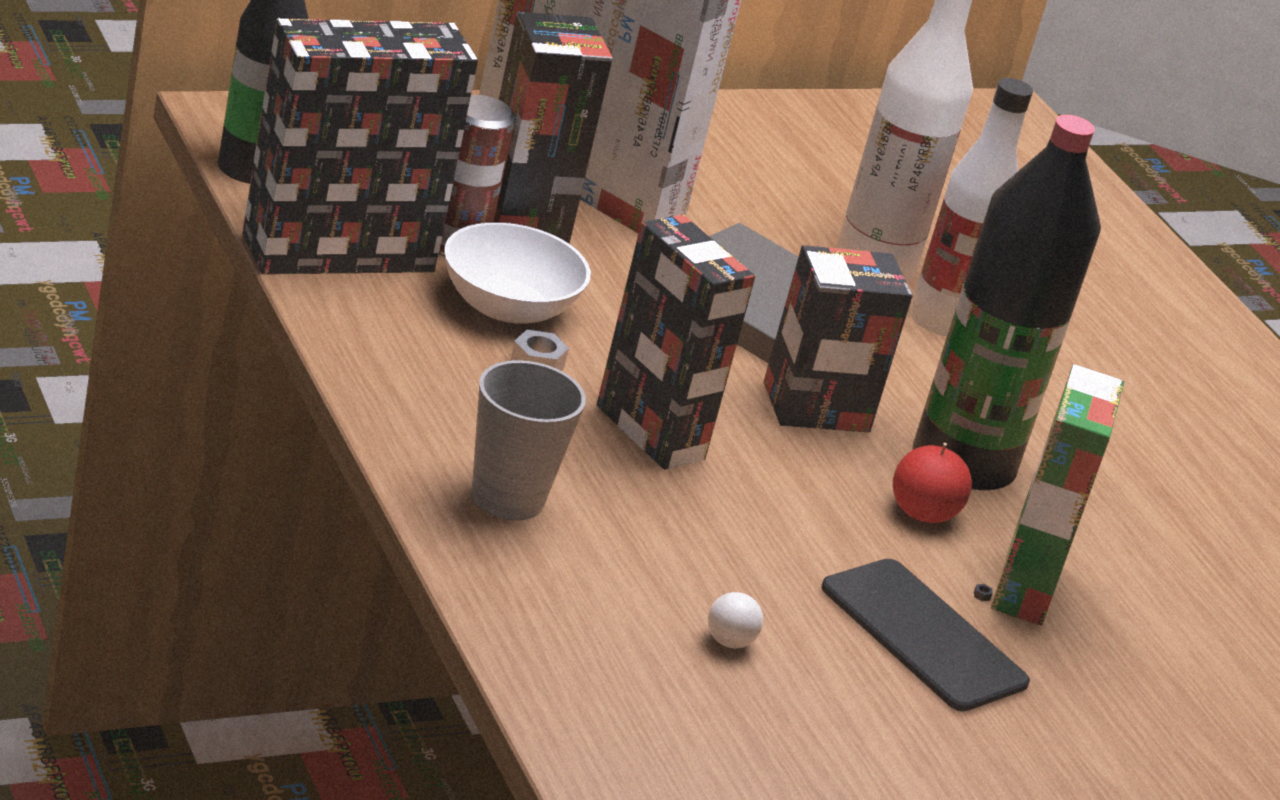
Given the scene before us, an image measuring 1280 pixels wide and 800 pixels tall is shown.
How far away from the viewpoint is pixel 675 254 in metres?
2.21

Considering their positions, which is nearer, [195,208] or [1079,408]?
[1079,408]

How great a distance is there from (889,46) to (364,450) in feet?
3.14

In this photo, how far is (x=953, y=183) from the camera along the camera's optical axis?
2.49 meters

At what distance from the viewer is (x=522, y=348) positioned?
2340 mm

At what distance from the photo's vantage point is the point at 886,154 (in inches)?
99.99

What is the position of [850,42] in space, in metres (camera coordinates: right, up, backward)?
(0.210, 0.357, -2.930)

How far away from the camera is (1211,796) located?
6.812 ft

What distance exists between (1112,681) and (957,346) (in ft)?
0.99

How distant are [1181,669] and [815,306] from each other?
39.8 cm

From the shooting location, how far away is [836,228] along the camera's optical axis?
2.67 m

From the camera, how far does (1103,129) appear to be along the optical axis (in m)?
4.83

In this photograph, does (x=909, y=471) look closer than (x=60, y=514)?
Yes

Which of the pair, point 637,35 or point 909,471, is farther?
point 637,35

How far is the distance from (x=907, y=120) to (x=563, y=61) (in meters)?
0.32

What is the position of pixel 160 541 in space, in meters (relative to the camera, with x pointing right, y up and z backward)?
(-0.483, -0.142, -2.952)

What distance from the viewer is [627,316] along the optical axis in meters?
2.28
